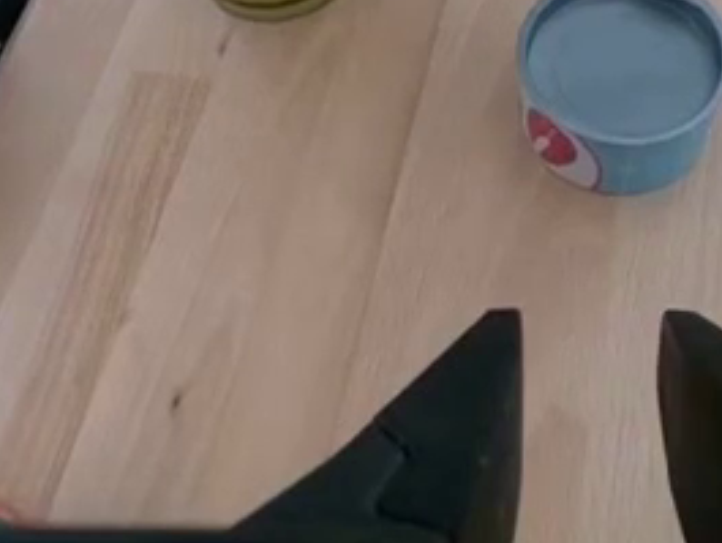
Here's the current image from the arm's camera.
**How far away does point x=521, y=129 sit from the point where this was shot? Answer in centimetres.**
Roughly 28.7 cm

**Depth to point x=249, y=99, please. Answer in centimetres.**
Roughly 36.2 cm

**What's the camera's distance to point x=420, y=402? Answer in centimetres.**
Roughly 8.0 cm

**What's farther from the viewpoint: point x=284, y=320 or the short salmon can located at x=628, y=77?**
Point x=284, y=320

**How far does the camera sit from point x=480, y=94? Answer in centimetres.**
Roughly 29.4 cm

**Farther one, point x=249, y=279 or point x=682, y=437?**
Point x=249, y=279

